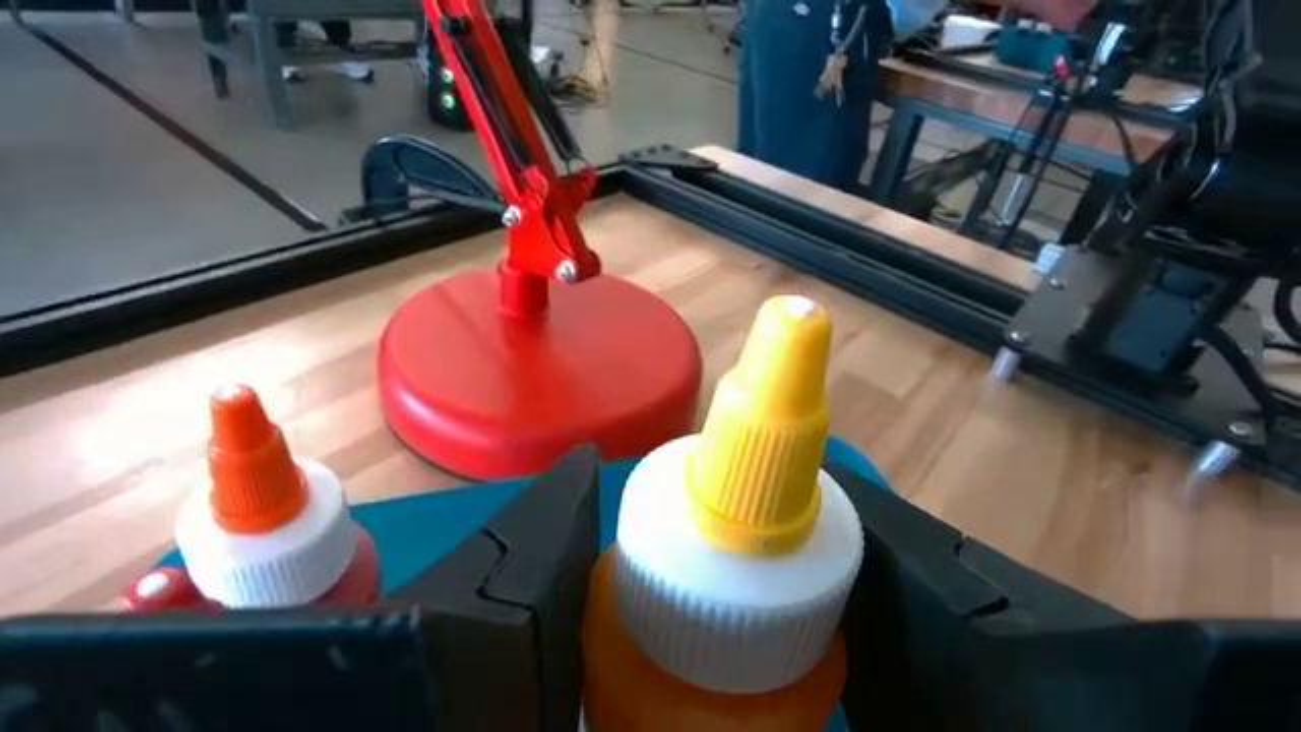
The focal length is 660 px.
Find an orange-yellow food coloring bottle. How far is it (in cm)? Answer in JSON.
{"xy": [724, 590], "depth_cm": 6.7}
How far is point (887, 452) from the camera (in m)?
0.313
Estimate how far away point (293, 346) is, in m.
0.316
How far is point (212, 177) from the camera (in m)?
2.411
